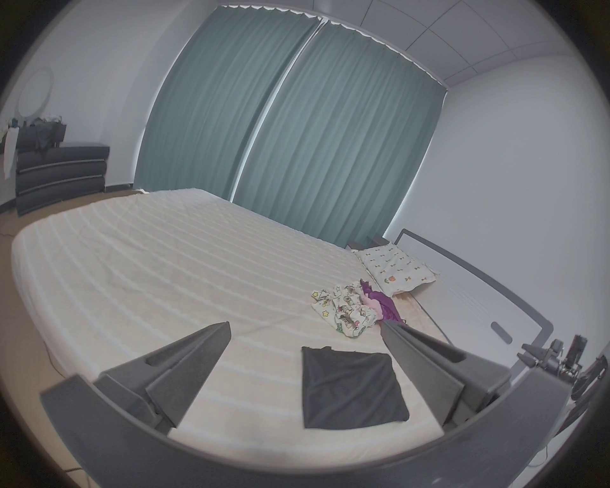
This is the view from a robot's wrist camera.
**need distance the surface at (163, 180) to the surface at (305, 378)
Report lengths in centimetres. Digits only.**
239.1

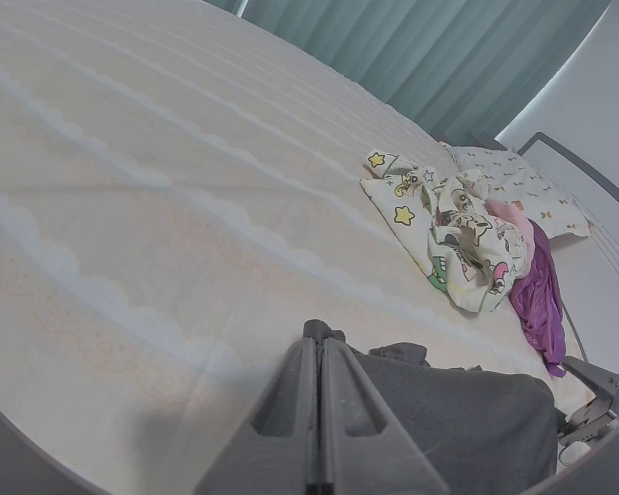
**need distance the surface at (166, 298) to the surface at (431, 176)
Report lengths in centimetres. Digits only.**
44.3

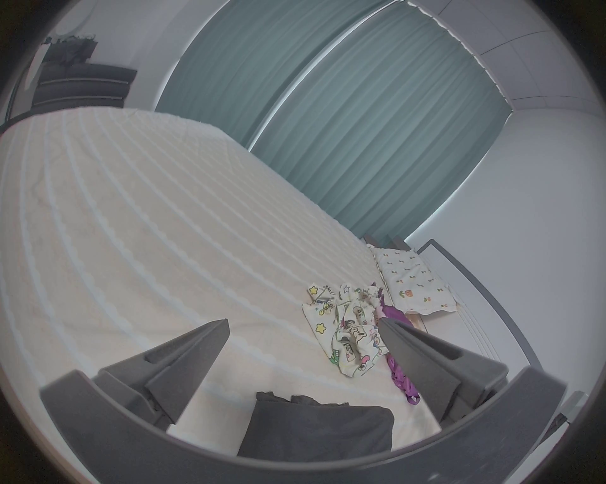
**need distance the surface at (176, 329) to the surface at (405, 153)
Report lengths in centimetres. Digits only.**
176.3

